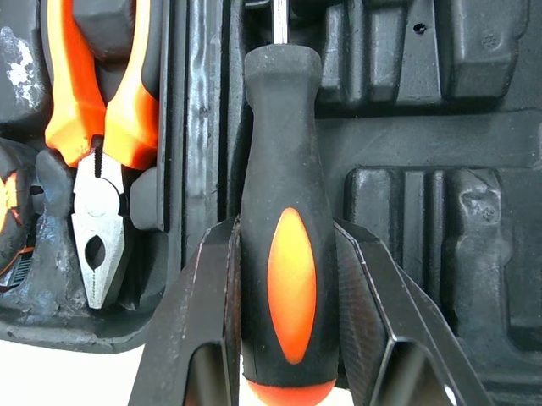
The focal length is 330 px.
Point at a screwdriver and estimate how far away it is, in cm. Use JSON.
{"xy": [289, 251], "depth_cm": 7.6}
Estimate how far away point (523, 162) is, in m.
0.106
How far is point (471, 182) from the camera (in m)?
0.102
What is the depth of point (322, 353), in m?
0.076
